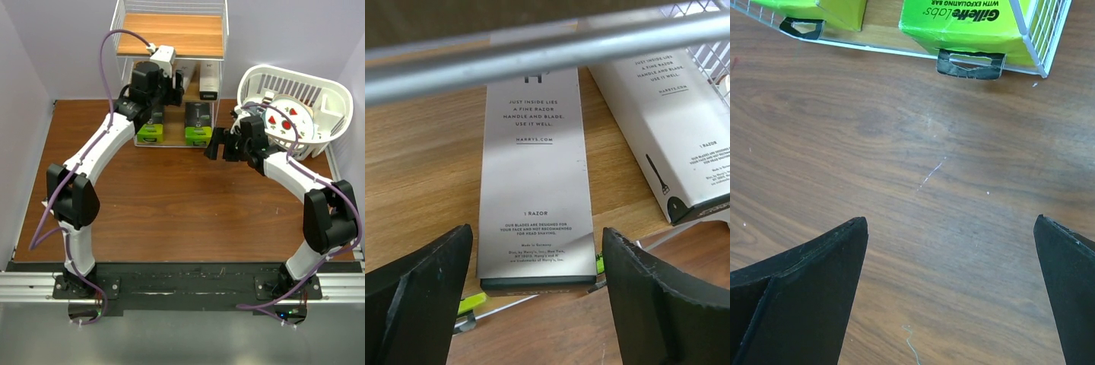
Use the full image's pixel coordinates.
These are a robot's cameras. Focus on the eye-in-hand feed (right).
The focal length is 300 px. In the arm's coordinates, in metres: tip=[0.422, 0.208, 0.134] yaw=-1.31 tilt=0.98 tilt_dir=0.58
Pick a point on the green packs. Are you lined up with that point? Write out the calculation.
Green packs: pixel (954, 26)
Spot straight below the gripper: (1008, 213)
Error right in the image ~ -0.018 m
Error up in the image ~ 0.128 m
Image right, in the arm's axes = (cos(yaw), sin(yaw)) = (cos(-1.31), sin(-1.31)) = (0.258, -0.966)
Image up, in the arm's axes = (-sin(yaw), cos(yaw)) = (0.966, 0.258)
Move = error right * image right + error up * image up = -0.018 * (0.258, -0.966) + 0.128 * (0.966, 0.258) = (0.119, 0.050) m
Target = tip + move = (0.422, 0.208) + (0.119, 0.050) = (0.541, 0.258) m
Length of the move = sqrt(0.119**2 + 0.050**2) = 0.129 m
Lined up (within 0.02 m)? 0.129 >= 0.02, so no
